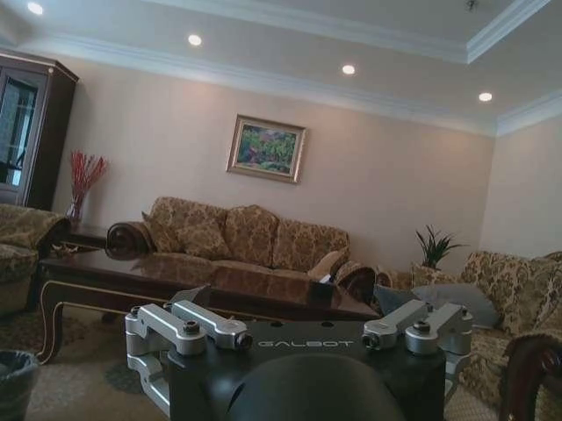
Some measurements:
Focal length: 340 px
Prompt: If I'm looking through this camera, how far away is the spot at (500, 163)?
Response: Approx. 384.0 cm.

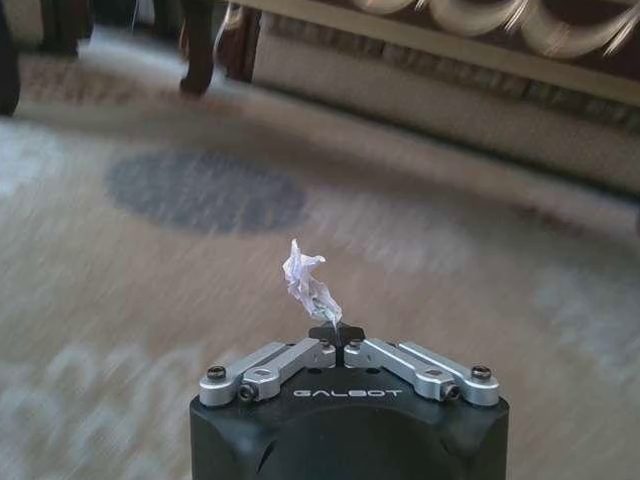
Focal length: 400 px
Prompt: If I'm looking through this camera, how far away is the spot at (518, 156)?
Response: Approx. 157.3 cm.

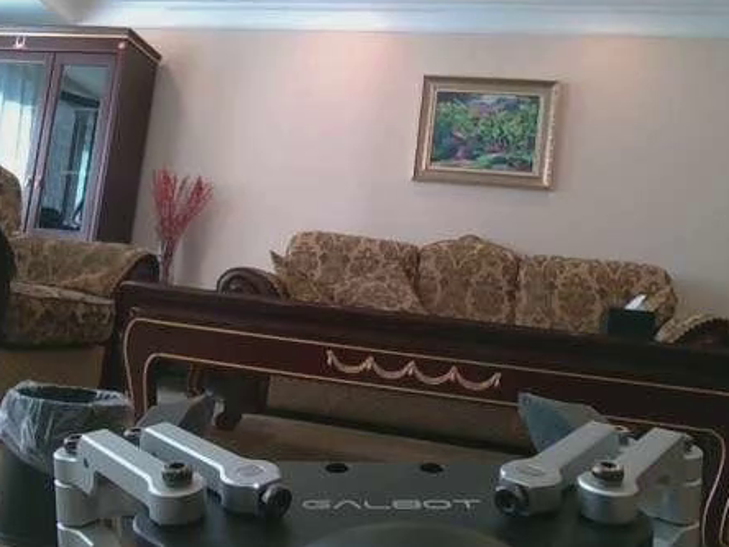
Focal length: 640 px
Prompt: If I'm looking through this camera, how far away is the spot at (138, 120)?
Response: Approx. 407.4 cm.

